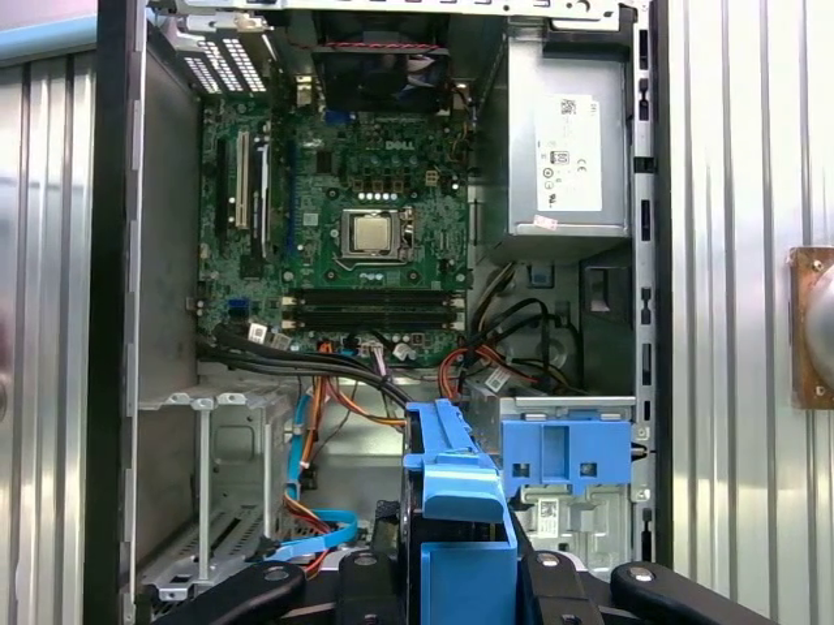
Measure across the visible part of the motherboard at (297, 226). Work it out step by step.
Actual size ~ 24.3 cm
Endpoints: (201, 219), (468, 241)
Apparent size = sqrt((468 - 201)**2 + (241 - 219)**2) = 268 px
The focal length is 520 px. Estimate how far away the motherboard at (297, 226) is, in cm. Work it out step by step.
Distance = focal length * actual size / apparent size = 520 * 24.3 / 268 = 47.1 cm
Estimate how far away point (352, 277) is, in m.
0.467
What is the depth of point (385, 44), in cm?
33.0
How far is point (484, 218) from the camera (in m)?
0.443
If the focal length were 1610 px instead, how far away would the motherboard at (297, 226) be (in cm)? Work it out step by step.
Distance = focal length * actual size / apparent size = 1610 * 24.3 / 268 = 146.0 cm
